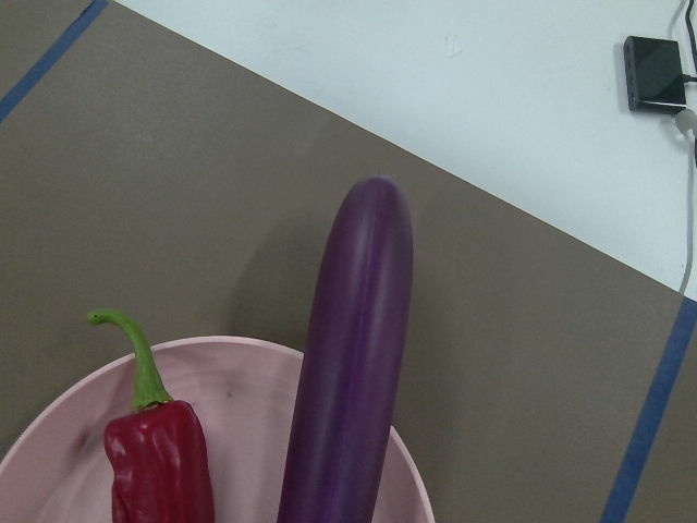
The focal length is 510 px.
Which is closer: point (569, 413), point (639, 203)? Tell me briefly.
Point (569, 413) sits closer.
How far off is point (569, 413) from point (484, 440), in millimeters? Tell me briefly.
~47 millimetres
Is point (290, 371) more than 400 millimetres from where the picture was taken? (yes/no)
No
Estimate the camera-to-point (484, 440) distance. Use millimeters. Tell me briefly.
254 millimetres or so.
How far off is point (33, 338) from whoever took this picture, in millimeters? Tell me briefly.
Looks like 264 millimetres.
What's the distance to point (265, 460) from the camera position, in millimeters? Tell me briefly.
It's about 244 millimetres away.
